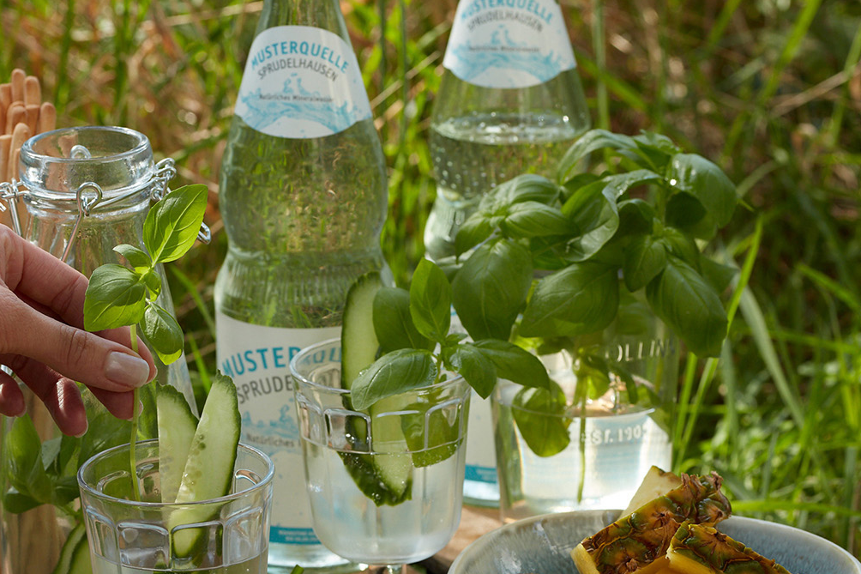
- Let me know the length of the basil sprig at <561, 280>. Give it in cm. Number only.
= 17.1
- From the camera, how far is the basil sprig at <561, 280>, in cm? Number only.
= 92.7
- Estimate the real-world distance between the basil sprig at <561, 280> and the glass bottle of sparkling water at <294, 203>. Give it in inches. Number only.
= 6.4
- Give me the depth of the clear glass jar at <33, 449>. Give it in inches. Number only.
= 36.8
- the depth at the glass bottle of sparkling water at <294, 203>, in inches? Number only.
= 41.2
